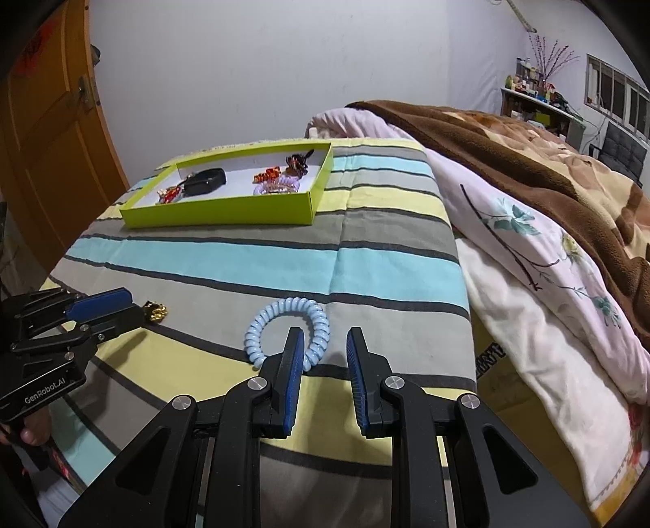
I'm checking: the point at column 318, row 336 further than 200mm from the camera?
no

Does the camera see the point at column 424, row 80 at a greater distance than the point at column 416, row 127?
yes

What distance is the point at column 291, row 337 from the camera at? Measure in millimetres.
110

Does the point at column 261, row 235 lie farther from the camera than the point at column 242, row 308?
yes

Range to the point at column 250, row 210? Measure in millimetres.
225

Roughly how far is the point at column 424, row 80 from the point at column 318, row 336 in the actual scene? Measure in millimetres.
1763

Tell me how far it is between the point at column 261, row 235 and the point at column 250, row 210. Measure in millimetres.
28

